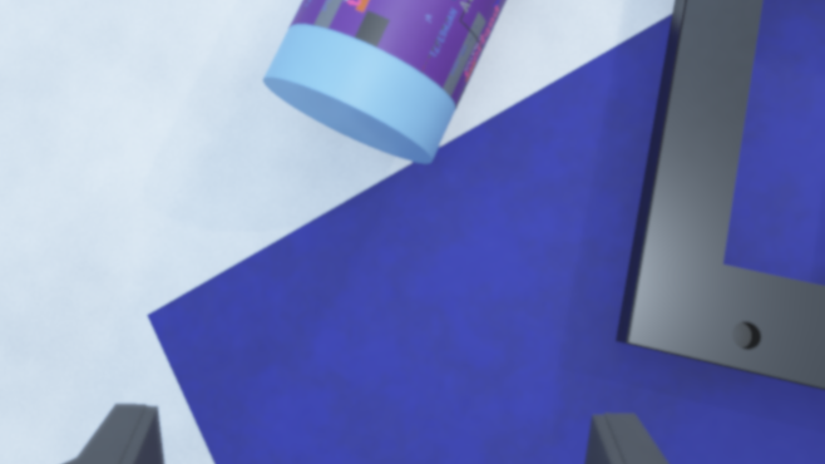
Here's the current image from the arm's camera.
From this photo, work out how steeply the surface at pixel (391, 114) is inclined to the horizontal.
37 degrees

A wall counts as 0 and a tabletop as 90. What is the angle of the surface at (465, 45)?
27 degrees

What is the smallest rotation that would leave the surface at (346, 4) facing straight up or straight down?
15 degrees

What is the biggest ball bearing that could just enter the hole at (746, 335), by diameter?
0.3 inches

